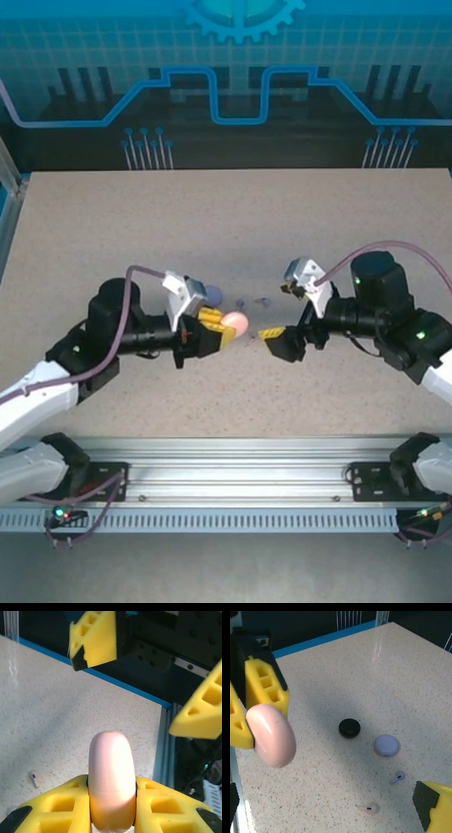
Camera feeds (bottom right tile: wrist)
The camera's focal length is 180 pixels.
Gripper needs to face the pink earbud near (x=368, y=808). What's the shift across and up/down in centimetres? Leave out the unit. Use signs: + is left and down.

-7.5, 19.0

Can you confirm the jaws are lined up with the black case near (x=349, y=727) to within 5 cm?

No.

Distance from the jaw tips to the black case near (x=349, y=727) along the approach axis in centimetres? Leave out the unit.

29.2

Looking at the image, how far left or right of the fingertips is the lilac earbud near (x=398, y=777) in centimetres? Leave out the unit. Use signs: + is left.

-14.0

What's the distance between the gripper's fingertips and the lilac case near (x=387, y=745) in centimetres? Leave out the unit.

30.5

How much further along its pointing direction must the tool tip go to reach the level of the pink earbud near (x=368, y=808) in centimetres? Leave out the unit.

14.1

